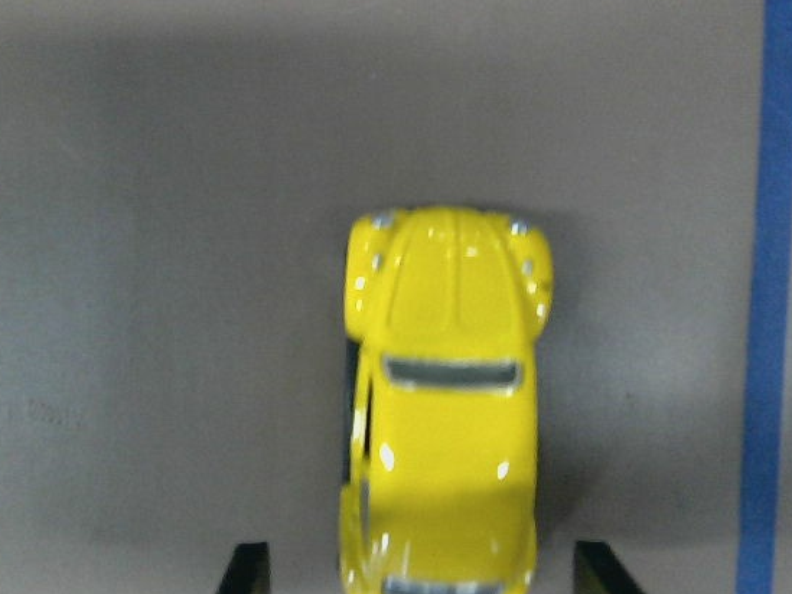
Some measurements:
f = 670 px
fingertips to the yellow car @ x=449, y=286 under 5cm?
no
